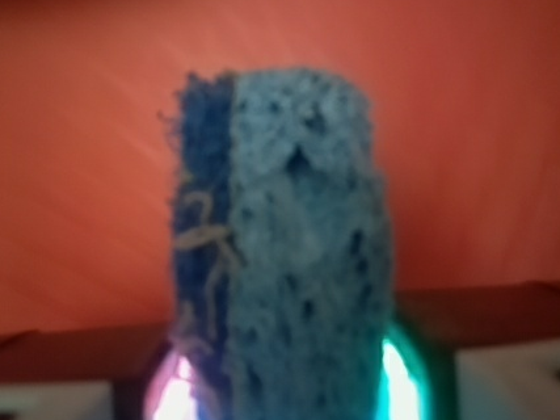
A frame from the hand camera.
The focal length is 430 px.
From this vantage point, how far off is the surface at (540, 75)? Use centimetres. about 9.0 cm
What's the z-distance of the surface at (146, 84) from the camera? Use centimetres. about 9.0 cm
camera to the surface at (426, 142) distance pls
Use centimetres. about 9.0 cm
